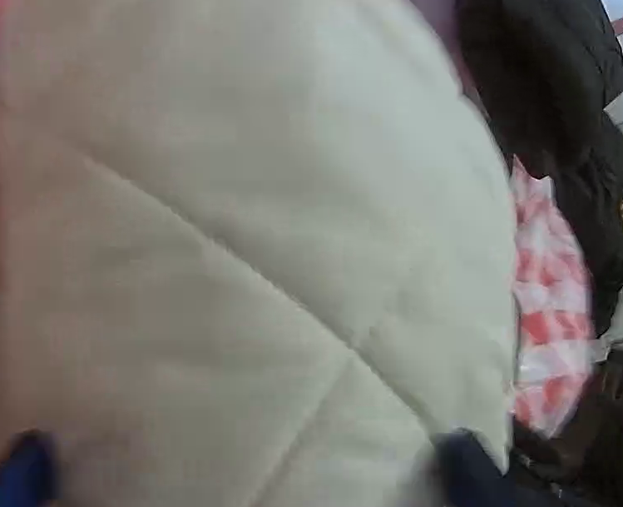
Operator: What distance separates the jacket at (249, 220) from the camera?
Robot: About 11cm.
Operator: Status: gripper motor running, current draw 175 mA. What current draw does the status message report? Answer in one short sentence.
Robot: The reported current draw is 175 mA.
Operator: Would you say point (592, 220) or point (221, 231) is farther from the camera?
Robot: Point (592, 220).
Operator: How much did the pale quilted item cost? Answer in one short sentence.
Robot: I can't tell its price from the photo.
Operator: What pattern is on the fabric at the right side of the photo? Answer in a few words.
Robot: Red and white checks
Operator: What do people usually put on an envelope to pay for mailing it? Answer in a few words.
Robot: A postage stamp
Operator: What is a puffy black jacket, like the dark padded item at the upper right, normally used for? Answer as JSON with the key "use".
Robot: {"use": "keeping a person warm in cold weather"}
